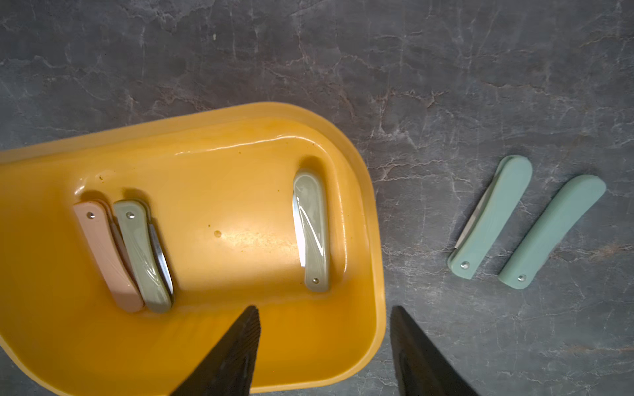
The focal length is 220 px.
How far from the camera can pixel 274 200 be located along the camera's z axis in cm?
17.8

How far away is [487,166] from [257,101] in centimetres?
17.7

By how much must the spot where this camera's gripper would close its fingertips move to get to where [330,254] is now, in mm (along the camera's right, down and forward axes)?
(7, -2, 93)

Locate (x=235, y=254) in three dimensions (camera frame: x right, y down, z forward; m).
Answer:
(-0.074, 0.050, 0.192)

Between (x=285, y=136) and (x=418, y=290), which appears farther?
(x=418, y=290)

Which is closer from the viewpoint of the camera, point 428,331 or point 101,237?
point 101,237

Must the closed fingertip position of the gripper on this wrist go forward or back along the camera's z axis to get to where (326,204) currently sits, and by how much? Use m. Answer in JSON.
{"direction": "forward", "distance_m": 0.081}

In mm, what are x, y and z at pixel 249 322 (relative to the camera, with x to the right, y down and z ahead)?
(-27, 45, 84)

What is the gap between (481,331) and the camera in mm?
211

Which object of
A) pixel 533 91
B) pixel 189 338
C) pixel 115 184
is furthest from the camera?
pixel 189 338

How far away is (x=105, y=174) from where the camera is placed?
177mm

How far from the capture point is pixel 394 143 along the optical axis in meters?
0.165

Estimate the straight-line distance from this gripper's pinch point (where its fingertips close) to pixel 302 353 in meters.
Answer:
0.107

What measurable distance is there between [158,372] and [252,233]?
133mm

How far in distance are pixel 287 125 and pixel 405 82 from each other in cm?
8.7

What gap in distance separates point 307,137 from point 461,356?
24.6 cm

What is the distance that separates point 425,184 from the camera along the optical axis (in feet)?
0.567

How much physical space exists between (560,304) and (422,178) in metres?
0.175

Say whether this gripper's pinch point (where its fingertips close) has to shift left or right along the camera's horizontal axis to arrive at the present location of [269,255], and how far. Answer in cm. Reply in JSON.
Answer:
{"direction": "left", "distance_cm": 4.5}

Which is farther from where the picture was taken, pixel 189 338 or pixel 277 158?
pixel 189 338

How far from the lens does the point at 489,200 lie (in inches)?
6.64

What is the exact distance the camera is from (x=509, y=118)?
6.20 inches

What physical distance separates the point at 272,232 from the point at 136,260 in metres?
0.117

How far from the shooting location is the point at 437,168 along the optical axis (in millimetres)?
169

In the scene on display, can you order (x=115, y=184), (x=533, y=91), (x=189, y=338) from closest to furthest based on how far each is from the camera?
(x=533, y=91), (x=115, y=184), (x=189, y=338)

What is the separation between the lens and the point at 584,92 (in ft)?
0.496

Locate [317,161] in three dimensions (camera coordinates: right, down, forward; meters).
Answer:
(-0.003, -0.022, 0.169)
